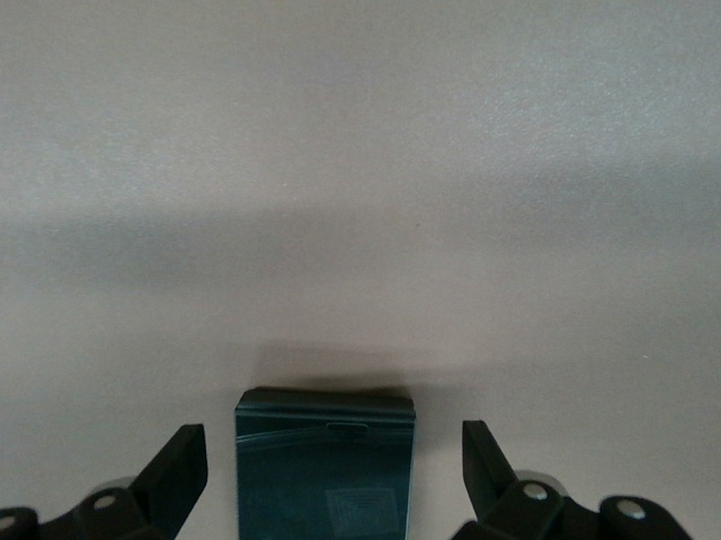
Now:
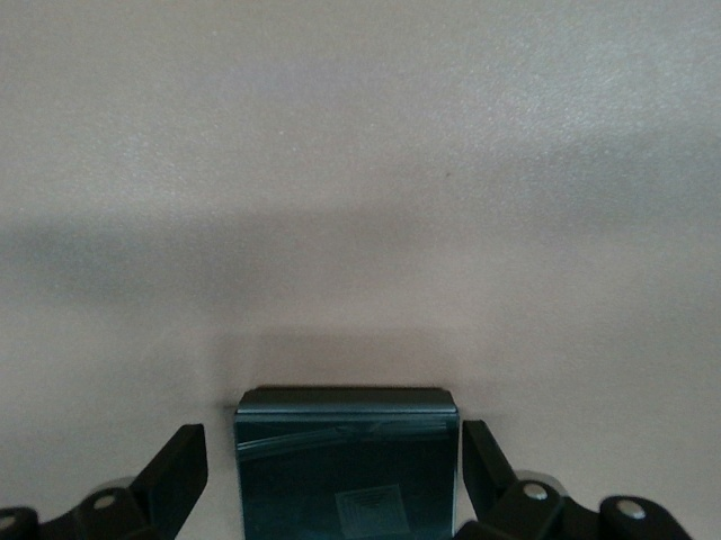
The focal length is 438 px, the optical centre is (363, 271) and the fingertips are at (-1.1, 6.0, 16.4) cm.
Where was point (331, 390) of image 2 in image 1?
[323, 394]
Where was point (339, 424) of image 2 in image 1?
[332, 423]
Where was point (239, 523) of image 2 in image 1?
[235, 516]
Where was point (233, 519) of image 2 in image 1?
[230, 511]
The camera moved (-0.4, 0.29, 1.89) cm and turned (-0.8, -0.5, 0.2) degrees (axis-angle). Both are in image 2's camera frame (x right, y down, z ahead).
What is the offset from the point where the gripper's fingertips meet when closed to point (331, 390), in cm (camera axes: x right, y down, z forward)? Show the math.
In image 1: (323, 394)
Lens distortion: small
Corrected for the turn = (323, 394) rotated by (0.8, 0.5, -0.2) degrees = (327, 387)
Shift in x = 327 - 331 = -4 px, too small to triangulate
Depth by eye ≈ 14.7 cm
Right of the camera = (x - centre x) * depth / focal length = (331 - 363) * 14.7 / 438 = -1.1 cm
Down from the camera = (y - centre y) * depth / focal length = (390 - 271) * 14.7 / 438 = 4.0 cm
Offset = (right, down, depth) - fingertips = (-1.1, 4.0, 14.7) - (-1.1, 6.0, 16.4) = (0.0, -2.0, -1.7) cm
If I closed now, would that point be between the fingertips? no
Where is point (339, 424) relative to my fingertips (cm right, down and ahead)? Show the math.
In image 1: (332, 423)
Lens distortion: small
Corrected for the turn = (332, 423) rotated by (0.8, 0.5, -0.2) degrees = (336, 416)
Shift in y = 416 - 424 = -8 px, too small to triangulate
Depth by eye ≈ 13.4 cm
Right of the camera = (x - centre x) * depth / focal length = (339 - 363) * 13.4 / 438 = -0.7 cm
Down from the camera = (y - centre y) * depth / focal length = (424 - 271) * 13.4 / 438 = 4.7 cm
Offset = (right, down, depth) - fingertips = (-0.7, 4.7, 13.4) - (-1.1, 6.0, 16.4) = (0.4, -1.3, -3.0) cm
If I closed now, would that point be between the fingertips? maybe
